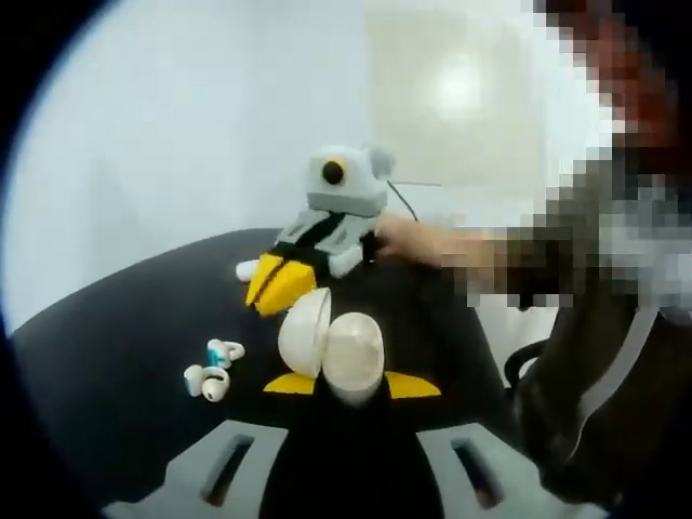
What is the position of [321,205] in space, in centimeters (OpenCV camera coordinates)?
(-3.1, -6.0, 21.9)

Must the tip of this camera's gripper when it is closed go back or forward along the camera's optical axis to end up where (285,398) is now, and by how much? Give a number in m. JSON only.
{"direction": "back", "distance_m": 0.050}

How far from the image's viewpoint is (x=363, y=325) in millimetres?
113

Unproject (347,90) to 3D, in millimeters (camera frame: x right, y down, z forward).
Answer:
(-17, -549, 557)

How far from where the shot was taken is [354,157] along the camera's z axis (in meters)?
0.18

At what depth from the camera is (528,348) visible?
1.129 feet

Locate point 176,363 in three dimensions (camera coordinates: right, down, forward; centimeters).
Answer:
(-12.7, 7.0, 11.7)

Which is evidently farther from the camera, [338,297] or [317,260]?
[338,297]

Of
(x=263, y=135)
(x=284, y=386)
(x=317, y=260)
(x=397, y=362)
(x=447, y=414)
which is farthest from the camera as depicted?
(x=263, y=135)

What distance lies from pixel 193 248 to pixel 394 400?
2.047 feet

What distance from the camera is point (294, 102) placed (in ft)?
1.95

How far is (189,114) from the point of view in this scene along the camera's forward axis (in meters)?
0.42

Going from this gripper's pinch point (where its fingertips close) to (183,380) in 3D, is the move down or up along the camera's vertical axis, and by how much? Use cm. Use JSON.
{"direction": "down", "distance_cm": 2.4}

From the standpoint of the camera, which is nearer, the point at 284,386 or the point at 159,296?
the point at 284,386

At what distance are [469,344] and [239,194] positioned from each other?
833 mm

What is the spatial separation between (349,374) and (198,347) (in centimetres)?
13.1

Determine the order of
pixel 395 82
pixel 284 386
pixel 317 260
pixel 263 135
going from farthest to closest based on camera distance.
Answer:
pixel 263 135 > pixel 395 82 > pixel 317 260 > pixel 284 386

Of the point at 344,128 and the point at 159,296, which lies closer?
the point at 159,296

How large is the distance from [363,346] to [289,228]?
0.14m

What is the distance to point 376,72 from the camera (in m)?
0.52

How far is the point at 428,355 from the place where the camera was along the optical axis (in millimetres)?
142

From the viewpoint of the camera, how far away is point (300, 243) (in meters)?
0.19

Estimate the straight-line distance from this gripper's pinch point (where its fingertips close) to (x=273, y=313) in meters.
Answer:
0.06

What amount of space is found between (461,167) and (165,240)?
0.88m

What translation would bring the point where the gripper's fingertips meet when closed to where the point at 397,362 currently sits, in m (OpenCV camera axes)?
(0.031, 0.012, 0.013)

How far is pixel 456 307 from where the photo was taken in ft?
0.68
